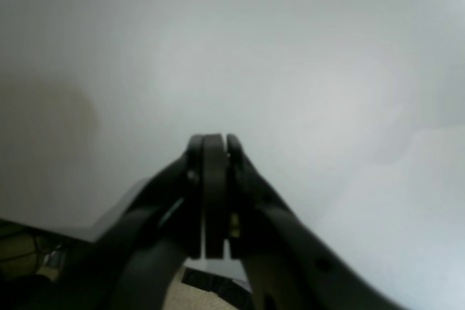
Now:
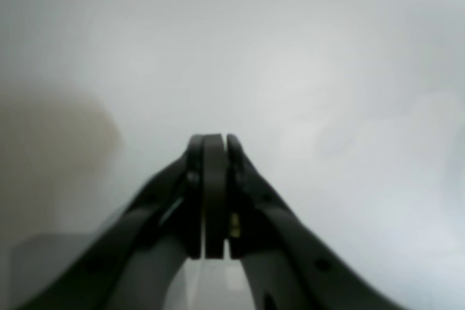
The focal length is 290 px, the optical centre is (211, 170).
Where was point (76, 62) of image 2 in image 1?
[218, 39]
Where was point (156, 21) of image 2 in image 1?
[292, 14]
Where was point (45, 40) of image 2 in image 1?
[194, 18]
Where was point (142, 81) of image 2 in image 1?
[272, 63]
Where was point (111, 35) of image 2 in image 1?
[251, 21]
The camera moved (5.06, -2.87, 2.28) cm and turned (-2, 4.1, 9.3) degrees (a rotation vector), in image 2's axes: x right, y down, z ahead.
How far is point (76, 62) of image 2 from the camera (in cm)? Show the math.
Same point in image 1: (218, 39)
Lens distortion: small
Without the rotation = (218, 39) rotated by (2, -4.1, -9.3) degrees = (175, 28)
Shift in x = 175 − 76 = 99 px
Pixels from centre = 175 − 211 = -36 px
Depth = (focal length × move right − pixels from centre × move ahead) ÷ shift = (290 × 5.06 − (-36) × 2.28) ÷ 99 = (1467.4 − (-82.08)) ÷ 99 = 1549.48 ÷ 99 = 15.7 cm
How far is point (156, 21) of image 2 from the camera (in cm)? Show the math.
Same point in image 1: (292, 14)
Lens distortion: small
Without the rotation = (292, 14) rotated by (2, -4.1, -9.3) degrees = (244, -6)
Shift in x = 244 − 156 = 88 px
Pixels from centre = 244 − 211 = 33 px
Depth = (focal length × move right − pixels from centre × move ahead) ÷ shift = (290 × 5.06 − 33 × 2.28) ÷ 88 = (1467.4 − 75.24) ÷ 88 = 1392.16 ÷ 88 = 15.8 cm
